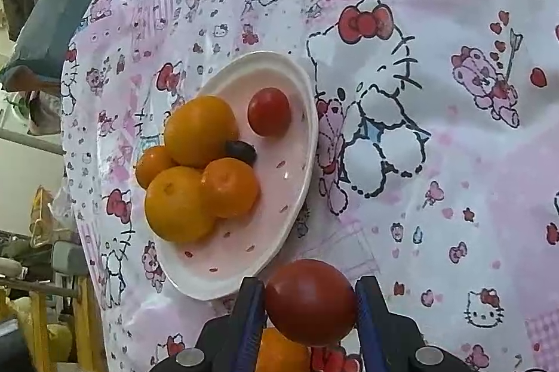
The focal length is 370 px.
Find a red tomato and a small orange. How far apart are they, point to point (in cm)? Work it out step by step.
Red tomato: at (269, 109), depth ~ 25.3 cm
Small orange: at (176, 214), depth ~ 26.5 cm
Gap in the image plane ~ 10.4 cm
Depth gap = 26.5 - 25.3 = 1.2 cm
Total distance = sqrt(gap in the image plane**2 + depth gap**2) = sqrt(10.4**2 + 1.2**2) = 10.5 cm
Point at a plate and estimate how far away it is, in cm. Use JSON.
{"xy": [209, 267], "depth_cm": 27.6}
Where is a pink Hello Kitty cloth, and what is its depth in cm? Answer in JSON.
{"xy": [541, 22], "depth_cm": 15.2}
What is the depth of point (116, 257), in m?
0.36
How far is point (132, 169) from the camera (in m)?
0.40
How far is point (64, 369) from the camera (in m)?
1.24
